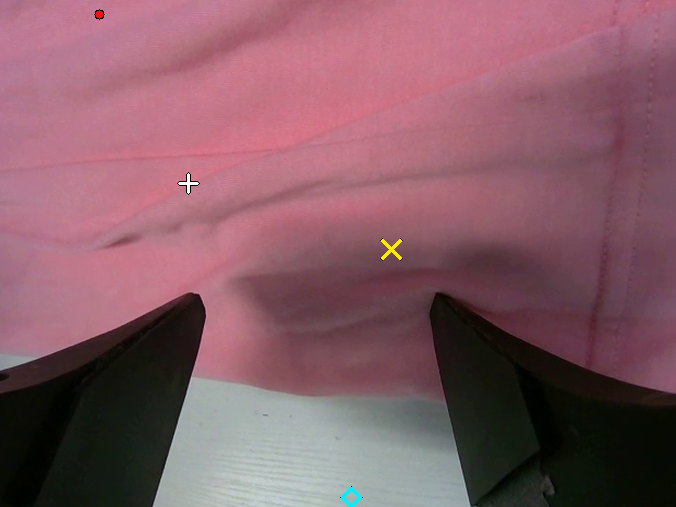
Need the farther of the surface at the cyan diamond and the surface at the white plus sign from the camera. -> The farther one is the surface at the cyan diamond.
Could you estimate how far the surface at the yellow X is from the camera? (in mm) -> 147 millimeters or so.
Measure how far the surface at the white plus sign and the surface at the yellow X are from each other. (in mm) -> I'd say 86 millimeters.
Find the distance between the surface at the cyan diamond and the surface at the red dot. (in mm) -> Just about 230 millimeters.
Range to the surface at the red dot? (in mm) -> Looks like 157 millimeters.
